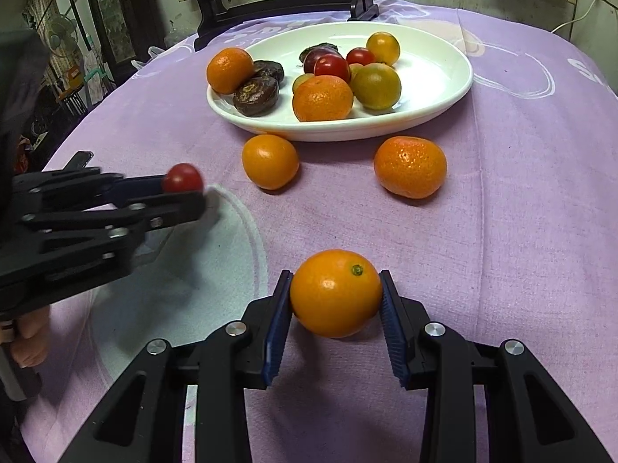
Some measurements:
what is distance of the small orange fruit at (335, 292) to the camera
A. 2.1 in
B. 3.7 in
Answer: B.
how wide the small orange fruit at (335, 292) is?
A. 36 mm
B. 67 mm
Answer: A.
